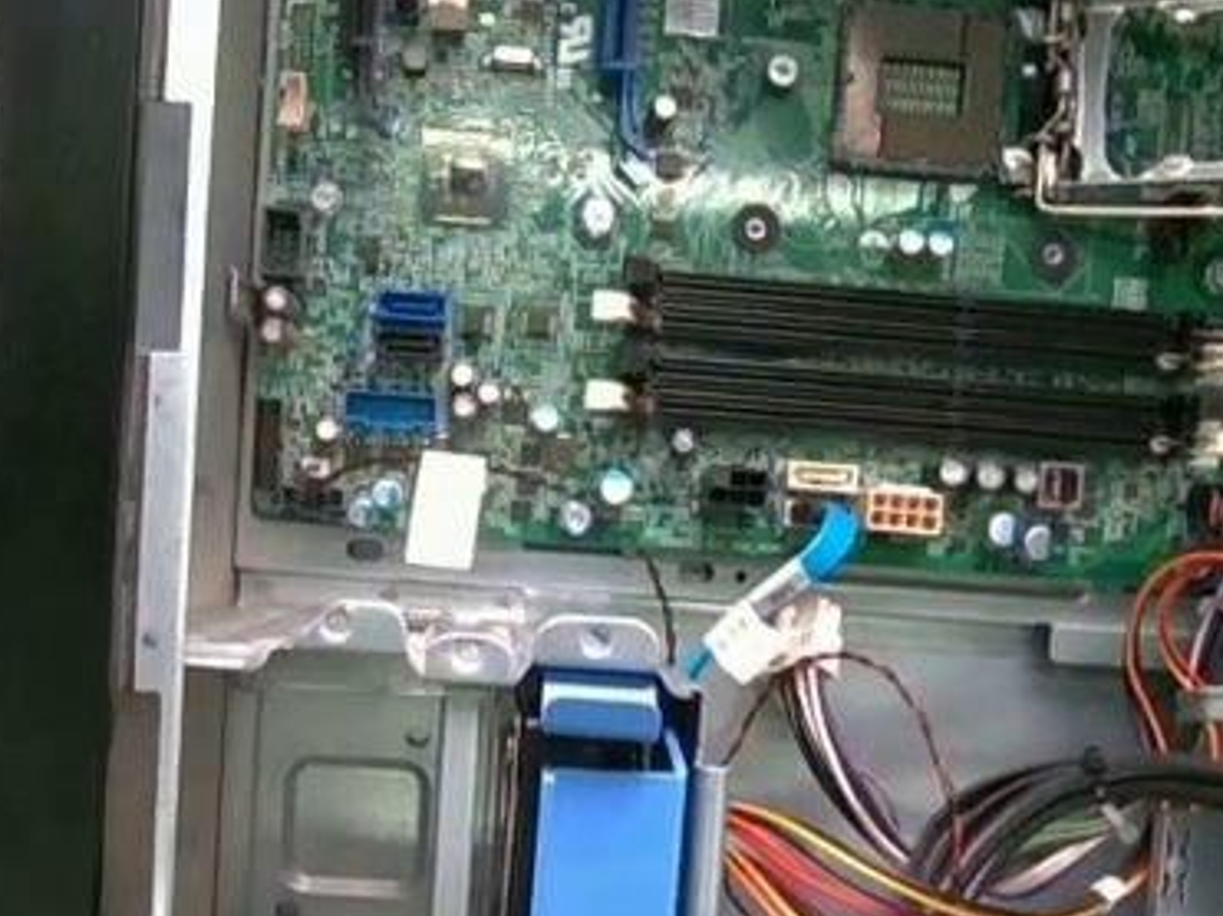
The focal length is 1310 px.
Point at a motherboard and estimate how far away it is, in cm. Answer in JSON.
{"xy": [664, 113], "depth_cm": 30.9}
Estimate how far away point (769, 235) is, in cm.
32.0
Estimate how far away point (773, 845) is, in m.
0.28
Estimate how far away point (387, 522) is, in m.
0.32
